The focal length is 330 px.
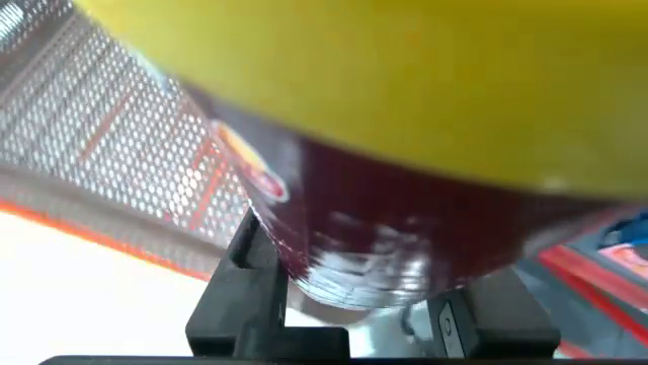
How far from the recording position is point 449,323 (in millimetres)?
79
